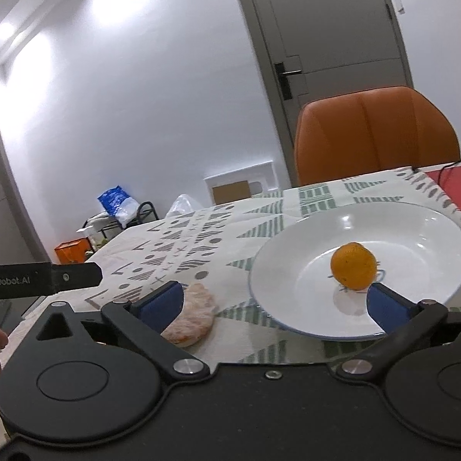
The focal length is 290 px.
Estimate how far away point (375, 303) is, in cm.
11.6
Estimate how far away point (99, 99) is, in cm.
165.9
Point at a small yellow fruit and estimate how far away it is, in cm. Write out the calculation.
Location: (353, 263)
Edge pixels: (339, 282), (369, 250)
Span in the image = √((369 - 339)² + (282 - 250)²) = 44 px
Physical span ≈ 3.9 cm
Distance from the camera = focal length · physical span / span in the image = 290 · 3.9 / 44 = 25.7 cm
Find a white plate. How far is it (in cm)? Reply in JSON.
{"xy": [422, 252], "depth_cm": 25.3}
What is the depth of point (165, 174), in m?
1.84
